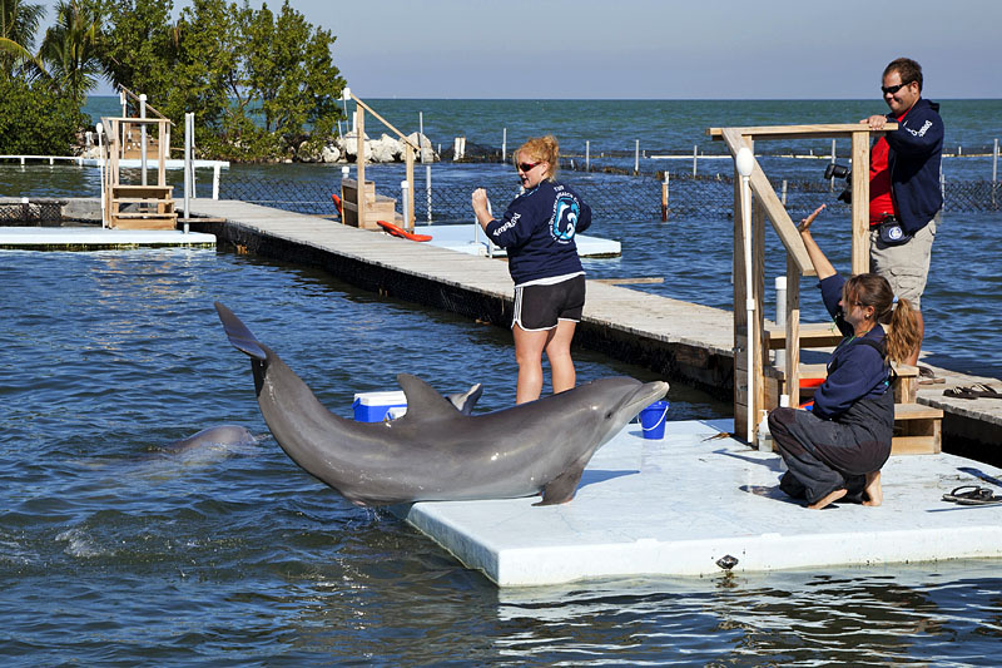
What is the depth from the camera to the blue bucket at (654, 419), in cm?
893.8
